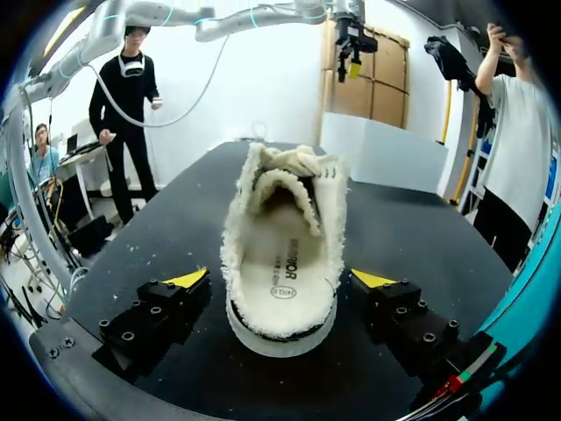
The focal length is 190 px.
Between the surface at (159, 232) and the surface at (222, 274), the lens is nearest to the surface at (222, 274).
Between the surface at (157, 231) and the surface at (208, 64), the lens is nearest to the surface at (157, 231).
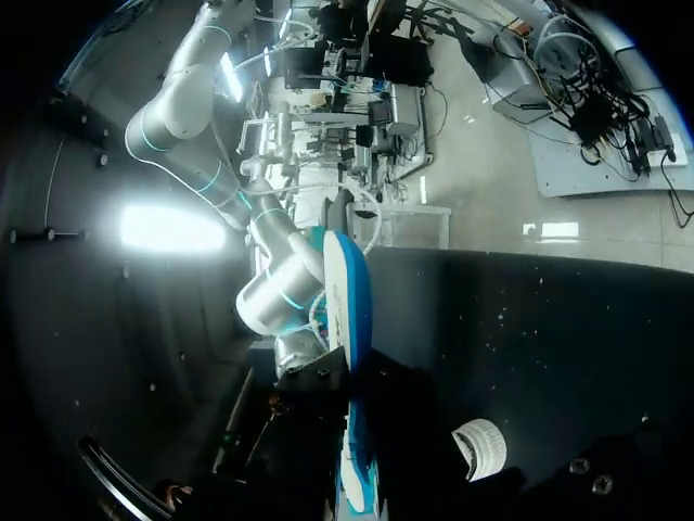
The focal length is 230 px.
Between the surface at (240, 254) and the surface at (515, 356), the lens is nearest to the surface at (515, 356).
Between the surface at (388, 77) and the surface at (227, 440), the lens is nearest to the surface at (388, 77).
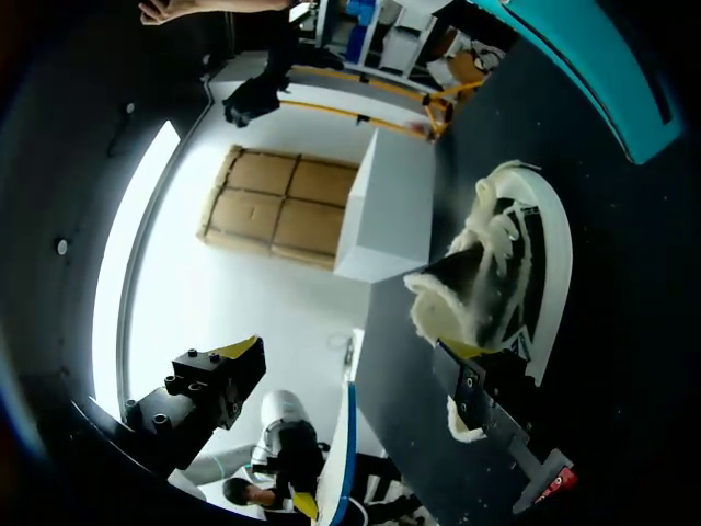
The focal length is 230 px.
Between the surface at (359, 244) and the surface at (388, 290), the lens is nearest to the surface at (359, 244).
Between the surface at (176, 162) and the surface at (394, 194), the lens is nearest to the surface at (394, 194).
